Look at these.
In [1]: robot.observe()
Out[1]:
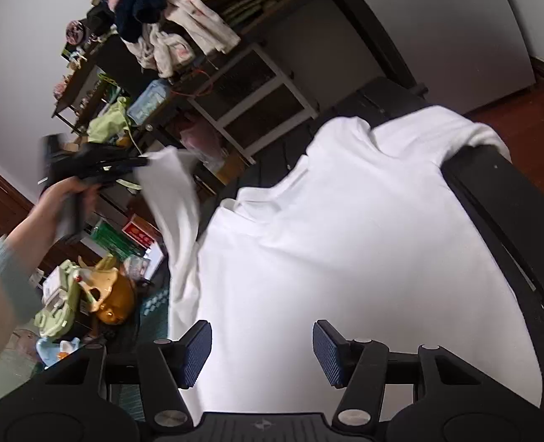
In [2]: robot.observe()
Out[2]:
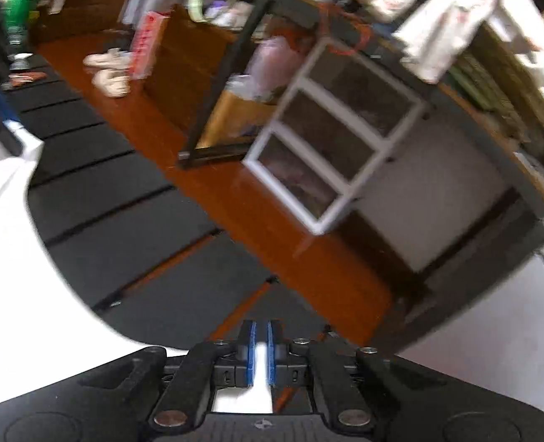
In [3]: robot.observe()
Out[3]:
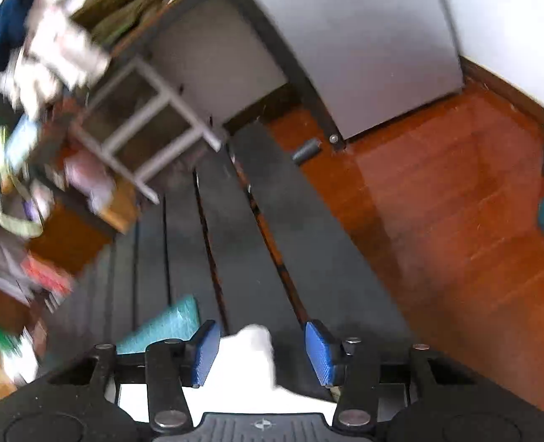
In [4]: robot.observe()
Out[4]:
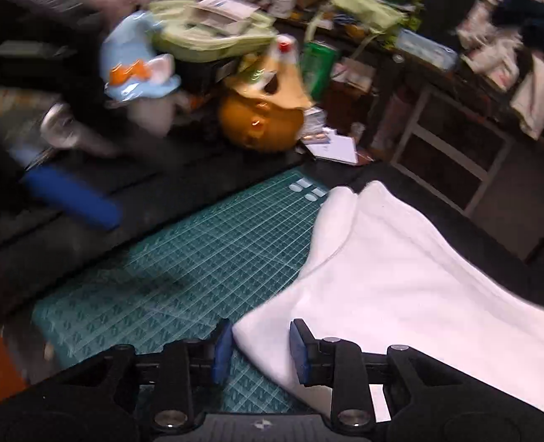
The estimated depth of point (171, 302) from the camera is 0.169 metres.
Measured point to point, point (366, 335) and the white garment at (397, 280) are 0.081 metres apart.
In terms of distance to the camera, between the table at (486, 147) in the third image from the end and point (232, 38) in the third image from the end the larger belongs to point (232, 38) in the third image from the end.
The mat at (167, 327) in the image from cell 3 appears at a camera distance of 0.266 metres.
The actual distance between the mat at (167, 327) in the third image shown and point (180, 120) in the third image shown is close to 1.133 metres.
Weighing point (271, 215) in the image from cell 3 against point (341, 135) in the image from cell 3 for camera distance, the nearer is point (271, 215) in the image from cell 3.
